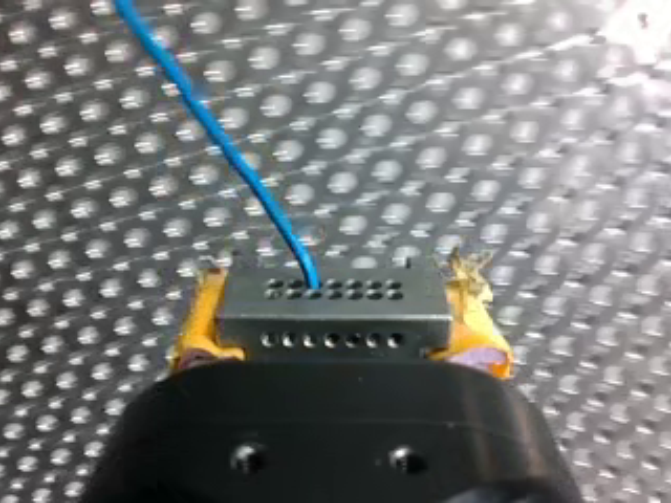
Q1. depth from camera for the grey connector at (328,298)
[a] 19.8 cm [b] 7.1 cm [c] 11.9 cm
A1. c

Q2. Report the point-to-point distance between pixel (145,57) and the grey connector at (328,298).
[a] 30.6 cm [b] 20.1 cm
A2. b

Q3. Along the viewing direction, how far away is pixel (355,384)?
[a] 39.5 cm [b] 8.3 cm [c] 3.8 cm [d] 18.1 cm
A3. b

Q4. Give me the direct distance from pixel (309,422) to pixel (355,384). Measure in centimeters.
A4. 0.9 cm

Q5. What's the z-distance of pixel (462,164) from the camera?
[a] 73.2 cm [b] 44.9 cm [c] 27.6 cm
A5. c

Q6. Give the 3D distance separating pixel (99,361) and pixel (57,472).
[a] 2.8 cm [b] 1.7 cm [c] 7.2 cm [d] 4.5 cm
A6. c

